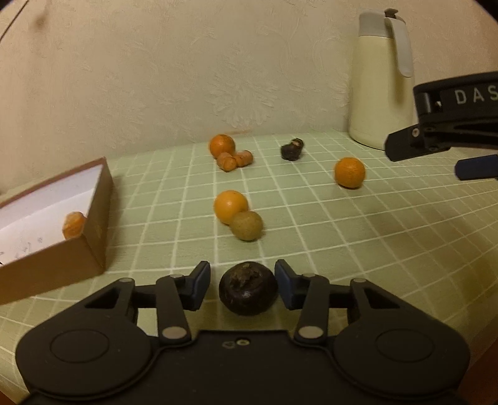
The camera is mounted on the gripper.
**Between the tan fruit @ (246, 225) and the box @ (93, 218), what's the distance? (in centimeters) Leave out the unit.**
14.6

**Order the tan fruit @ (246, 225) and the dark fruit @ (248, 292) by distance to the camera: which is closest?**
dark fruit

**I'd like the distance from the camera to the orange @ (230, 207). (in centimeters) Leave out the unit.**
20.8

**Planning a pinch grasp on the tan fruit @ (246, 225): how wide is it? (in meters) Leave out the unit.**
0.029

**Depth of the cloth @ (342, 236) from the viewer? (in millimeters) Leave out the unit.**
198

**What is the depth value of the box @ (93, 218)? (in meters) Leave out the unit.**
0.188

